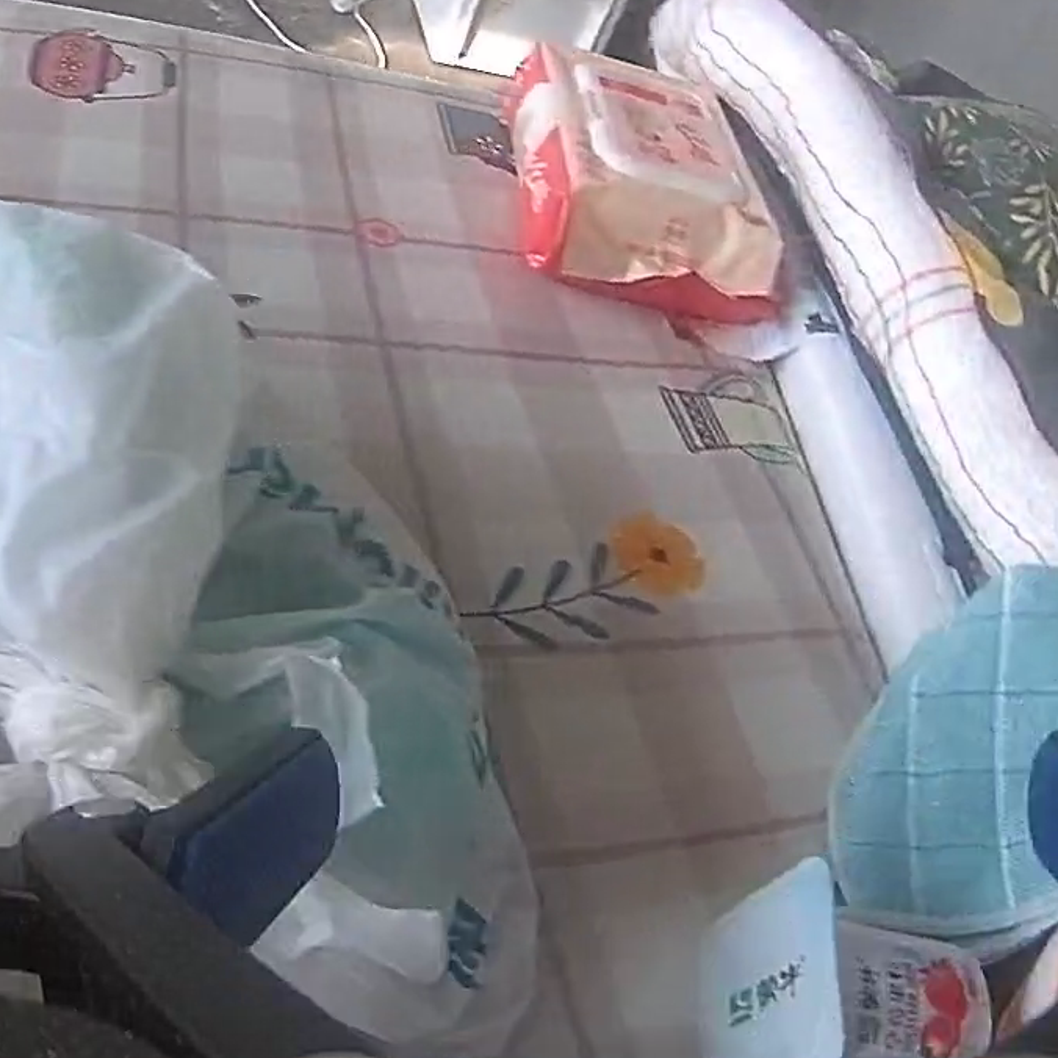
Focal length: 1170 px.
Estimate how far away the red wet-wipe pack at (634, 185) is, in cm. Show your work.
Real span ≈ 12.8 cm
Edges: (515, 151), (775, 227)
Span in pixels = √((775 − 515)² + (227 − 151)²) = 271 px
Depth = focal length × real span / span in pixels = 1170 × 12.8 / 271 = 55.3 cm
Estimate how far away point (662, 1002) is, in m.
0.304
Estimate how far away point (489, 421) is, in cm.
44.7
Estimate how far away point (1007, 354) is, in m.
0.487
